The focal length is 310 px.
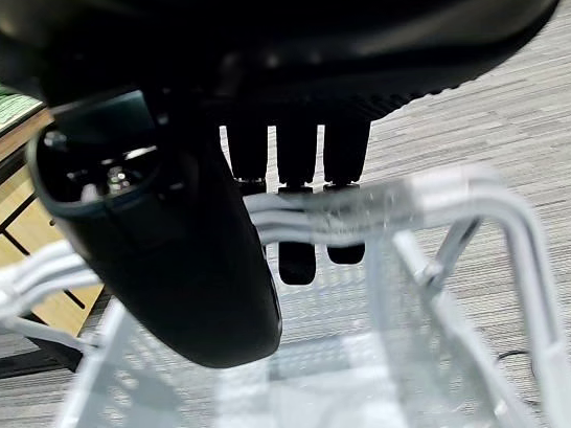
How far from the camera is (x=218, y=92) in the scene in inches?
2.32

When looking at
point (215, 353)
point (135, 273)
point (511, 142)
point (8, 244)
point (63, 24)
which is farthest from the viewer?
point (511, 142)

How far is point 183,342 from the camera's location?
0.267ft

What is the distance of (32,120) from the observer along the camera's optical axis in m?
0.895

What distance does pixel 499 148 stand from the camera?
1.253 m

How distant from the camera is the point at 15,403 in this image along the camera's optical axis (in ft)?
3.186

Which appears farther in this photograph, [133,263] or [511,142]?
[511,142]

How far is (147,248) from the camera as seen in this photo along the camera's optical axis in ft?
0.203

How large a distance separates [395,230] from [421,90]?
0.150ft

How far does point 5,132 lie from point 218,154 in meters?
1.065

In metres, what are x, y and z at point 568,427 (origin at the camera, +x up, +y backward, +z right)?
(-0.094, -0.140, 0.124)

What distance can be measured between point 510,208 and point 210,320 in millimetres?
113

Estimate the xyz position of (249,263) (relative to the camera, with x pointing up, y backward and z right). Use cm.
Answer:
(-1.2, -7.8, -0.9)

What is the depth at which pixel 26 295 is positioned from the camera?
13.8 cm

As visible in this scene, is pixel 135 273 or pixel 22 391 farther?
pixel 22 391

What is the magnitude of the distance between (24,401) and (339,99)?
138.8 cm

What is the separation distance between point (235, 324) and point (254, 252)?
0.068 ft

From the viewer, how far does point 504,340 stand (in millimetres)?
723

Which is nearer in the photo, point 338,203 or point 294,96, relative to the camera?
point 294,96

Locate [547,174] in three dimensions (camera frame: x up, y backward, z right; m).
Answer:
(0.128, -1.063, 0.847)

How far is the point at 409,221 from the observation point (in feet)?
0.316

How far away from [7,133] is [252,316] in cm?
106.5

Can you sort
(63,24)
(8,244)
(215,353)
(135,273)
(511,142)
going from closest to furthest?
1. (63,24)
2. (135,273)
3. (215,353)
4. (8,244)
5. (511,142)
